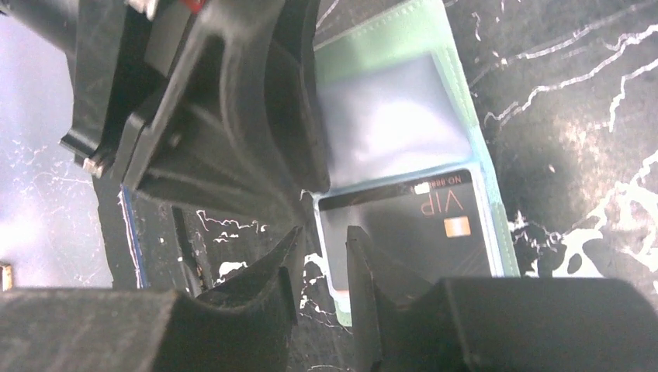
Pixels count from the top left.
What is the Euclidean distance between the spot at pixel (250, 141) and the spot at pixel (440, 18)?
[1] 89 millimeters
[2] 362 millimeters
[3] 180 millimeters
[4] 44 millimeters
[1]
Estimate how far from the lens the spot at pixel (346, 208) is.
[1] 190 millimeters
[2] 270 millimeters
[1]
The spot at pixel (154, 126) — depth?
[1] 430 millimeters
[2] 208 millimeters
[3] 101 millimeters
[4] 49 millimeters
[3]
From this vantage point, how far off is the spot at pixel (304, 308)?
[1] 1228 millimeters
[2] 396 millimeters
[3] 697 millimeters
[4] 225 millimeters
[4]
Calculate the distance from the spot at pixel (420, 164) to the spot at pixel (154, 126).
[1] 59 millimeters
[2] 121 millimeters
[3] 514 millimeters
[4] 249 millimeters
[2]
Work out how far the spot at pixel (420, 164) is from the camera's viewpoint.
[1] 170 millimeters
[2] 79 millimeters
[1]
